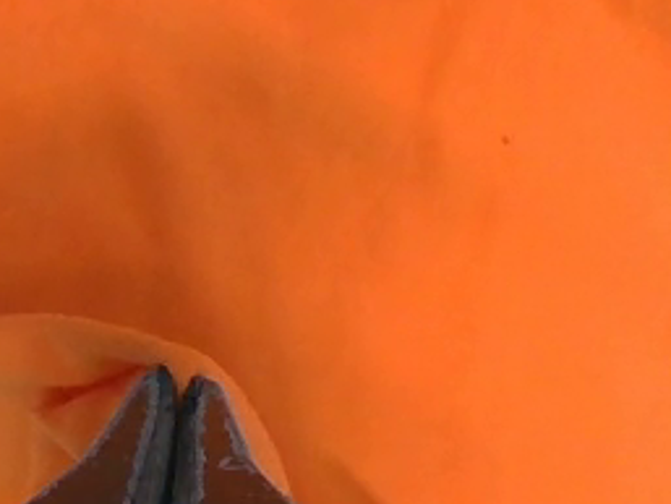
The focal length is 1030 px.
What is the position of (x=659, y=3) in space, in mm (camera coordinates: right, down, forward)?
(101, -78, 336)

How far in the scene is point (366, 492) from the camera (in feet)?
1.129

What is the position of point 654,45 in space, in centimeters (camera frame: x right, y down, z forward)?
(10.1, -6.6, 34.0)

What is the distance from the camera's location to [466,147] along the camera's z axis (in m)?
0.327

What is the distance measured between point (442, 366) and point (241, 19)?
5.22 inches

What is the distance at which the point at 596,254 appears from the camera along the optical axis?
1.168 feet

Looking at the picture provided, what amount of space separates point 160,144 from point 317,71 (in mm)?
51

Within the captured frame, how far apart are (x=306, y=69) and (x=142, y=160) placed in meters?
0.055

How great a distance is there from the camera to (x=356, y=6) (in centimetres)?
30.1

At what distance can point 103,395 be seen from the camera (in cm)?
25.6

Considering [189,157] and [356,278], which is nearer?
[189,157]

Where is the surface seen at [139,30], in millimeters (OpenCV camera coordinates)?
(-54, -61, 277)

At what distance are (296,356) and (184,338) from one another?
38 millimetres

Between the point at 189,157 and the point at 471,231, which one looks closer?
the point at 189,157

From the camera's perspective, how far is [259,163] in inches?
11.88

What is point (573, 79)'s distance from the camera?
334 mm

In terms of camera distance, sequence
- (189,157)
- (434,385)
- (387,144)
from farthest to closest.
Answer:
(434,385), (387,144), (189,157)

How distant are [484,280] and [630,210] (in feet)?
0.189

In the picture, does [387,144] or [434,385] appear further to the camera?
[434,385]

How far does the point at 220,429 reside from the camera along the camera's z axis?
118mm

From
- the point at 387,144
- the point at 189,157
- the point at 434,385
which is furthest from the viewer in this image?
the point at 434,385

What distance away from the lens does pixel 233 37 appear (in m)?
0.288

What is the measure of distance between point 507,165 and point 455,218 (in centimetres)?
2.4
